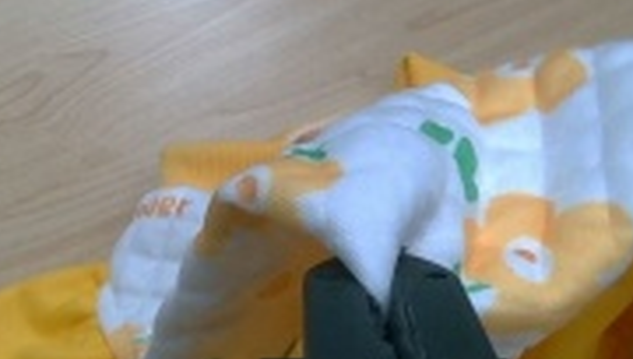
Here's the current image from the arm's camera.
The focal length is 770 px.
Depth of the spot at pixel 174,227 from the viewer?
18.6 cm.
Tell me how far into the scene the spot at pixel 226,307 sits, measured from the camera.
14.2 cm.
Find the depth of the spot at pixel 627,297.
15.2 cm.
